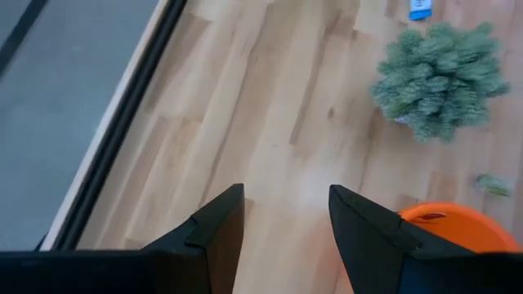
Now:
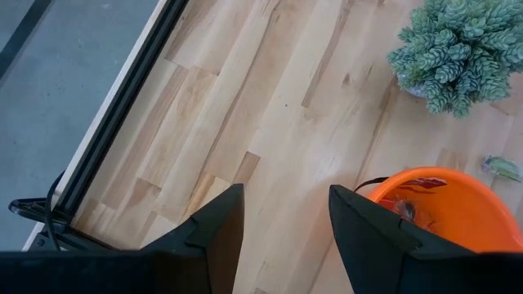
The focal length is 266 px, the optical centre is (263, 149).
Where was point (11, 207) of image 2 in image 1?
out of view
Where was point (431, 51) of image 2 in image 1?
[412, 85]
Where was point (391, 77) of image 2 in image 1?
[374, 107]
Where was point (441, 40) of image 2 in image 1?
[420, 74]
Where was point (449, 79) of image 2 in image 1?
[432, 111]
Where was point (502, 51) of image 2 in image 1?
[477, 81]
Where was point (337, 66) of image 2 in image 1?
[320, 101]
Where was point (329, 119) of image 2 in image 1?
[319, 155]
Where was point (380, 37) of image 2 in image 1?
[357, 68]
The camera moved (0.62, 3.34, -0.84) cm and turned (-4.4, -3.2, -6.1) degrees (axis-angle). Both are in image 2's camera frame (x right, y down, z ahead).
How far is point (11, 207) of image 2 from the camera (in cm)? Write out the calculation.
In image 1: out of view, so can't triangulate
Estimated depth ≈ 33.8 cm
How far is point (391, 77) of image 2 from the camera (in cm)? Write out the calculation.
In image 1: (374, 107)
Lens distortion: small
Without the rotation = (374, 107) rotated by (4.4, 3.2, 6.1) degrees = (399, 98)
Parallax in y = 98 - 77 = 21 px
Pixels from centre = 98 - 149 = -51 px
Depth = (focal length · move down - pixels from centre · move ahead) / parallax = (266 · 3.34 - (-51) · (-0.84)) / 21 = (888.44 - 42.84) / 21 = 845.6 / 21 = 40.3 cm
